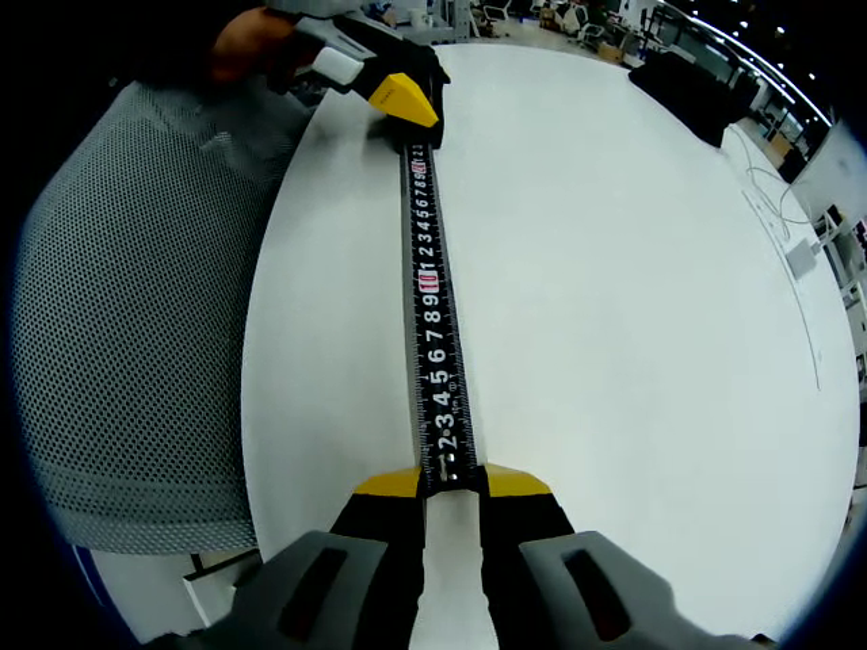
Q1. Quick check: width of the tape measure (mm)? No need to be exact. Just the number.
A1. 24

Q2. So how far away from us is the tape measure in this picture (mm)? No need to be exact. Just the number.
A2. 117

